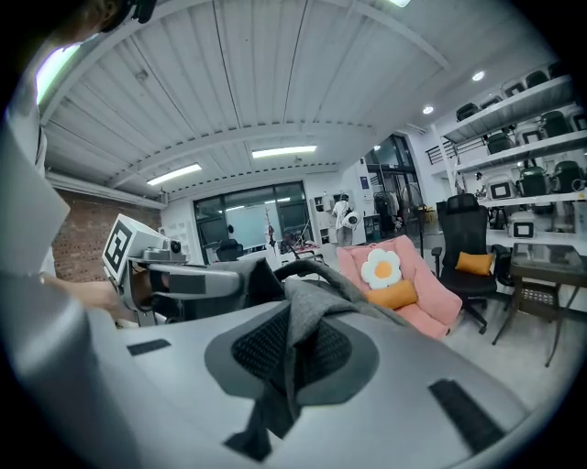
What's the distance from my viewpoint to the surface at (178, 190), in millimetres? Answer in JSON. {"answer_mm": 3444}
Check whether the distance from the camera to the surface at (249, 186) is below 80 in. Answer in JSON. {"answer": false}
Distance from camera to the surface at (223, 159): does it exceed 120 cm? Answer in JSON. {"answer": true}
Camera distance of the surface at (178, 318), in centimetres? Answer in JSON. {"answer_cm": 14.1}
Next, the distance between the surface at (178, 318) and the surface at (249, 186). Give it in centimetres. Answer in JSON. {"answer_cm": 439.2}
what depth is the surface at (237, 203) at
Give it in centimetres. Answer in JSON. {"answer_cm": 415.8}
